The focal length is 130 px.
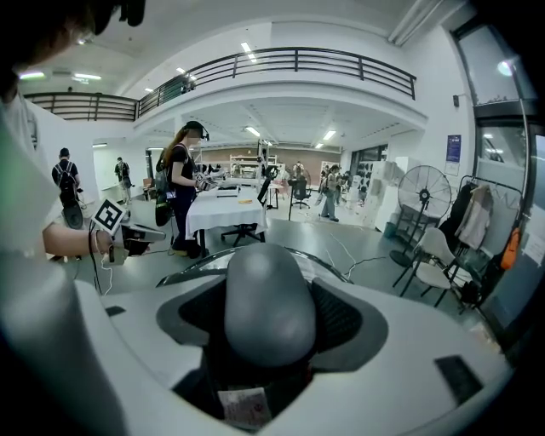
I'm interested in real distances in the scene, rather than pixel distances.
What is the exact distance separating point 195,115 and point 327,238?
15.371 feet

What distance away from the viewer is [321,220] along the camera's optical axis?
320.5cm

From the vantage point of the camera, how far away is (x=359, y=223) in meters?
3.186

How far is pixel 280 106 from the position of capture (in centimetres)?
261.5

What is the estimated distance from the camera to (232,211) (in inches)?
39.07

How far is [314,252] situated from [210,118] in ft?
15.379

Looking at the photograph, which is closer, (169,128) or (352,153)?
(169,128)

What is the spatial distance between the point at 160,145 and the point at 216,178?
483.1 centimetres

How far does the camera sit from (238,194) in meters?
1.522

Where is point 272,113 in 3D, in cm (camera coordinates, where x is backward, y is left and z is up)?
(-305.1, -8.3, 286.5)

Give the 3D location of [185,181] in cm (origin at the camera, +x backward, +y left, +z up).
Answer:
(-109.3, 81.9, 33.0)

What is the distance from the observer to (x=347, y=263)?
1.494 m

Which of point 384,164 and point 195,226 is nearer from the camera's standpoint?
point 195,226

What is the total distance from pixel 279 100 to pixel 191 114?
7.399ft

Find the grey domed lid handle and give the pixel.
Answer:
[265, 329]

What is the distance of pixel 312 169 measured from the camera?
563.9 centimetres

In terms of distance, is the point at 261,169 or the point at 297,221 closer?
the point at 261,169

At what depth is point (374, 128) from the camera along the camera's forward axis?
107.25 inches
